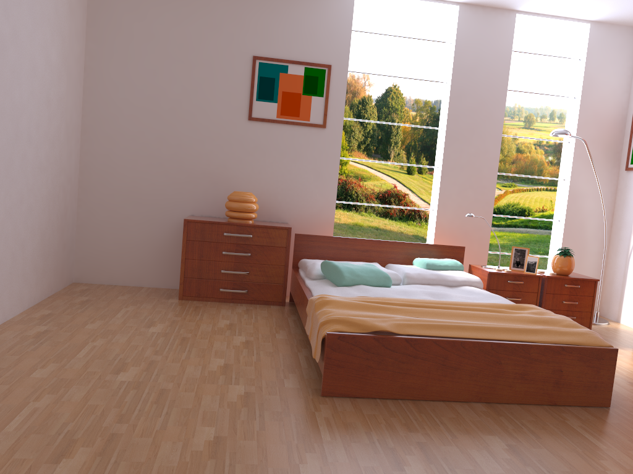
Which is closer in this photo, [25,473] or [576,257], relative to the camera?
[25,473]

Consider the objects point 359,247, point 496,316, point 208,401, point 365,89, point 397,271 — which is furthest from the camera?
point 365,89

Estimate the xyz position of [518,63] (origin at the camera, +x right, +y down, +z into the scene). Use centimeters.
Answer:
(244, -209, 662)

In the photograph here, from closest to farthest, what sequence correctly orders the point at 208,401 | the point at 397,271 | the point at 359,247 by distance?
the point at 208,401 < the point at 397,271 < the point at 359,247

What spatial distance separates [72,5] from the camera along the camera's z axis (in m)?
3.92

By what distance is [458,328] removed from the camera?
8.74 ft

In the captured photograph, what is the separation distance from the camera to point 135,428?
202 cm

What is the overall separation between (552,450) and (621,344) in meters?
2.26

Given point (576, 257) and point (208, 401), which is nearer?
point (208, 401)

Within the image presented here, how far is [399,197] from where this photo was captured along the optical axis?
6835 mm

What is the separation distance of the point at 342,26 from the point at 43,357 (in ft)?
11.0

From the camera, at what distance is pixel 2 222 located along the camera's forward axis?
10.1 feet

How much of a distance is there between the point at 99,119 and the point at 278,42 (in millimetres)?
1555

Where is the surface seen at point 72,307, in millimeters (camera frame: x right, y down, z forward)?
(-1631, 472, 3656)

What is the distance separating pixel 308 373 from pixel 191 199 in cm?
221

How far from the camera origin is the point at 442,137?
4.78 meters

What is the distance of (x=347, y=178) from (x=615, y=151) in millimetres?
2935

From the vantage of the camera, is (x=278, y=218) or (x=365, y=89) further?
(x=365, y=89)

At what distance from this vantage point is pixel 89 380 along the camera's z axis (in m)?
2.43

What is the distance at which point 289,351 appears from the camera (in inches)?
123

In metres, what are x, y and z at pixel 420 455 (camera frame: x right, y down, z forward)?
(0.38, 0.80, 2.00)

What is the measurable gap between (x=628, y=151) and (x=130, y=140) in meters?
4.25

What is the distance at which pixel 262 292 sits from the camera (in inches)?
167
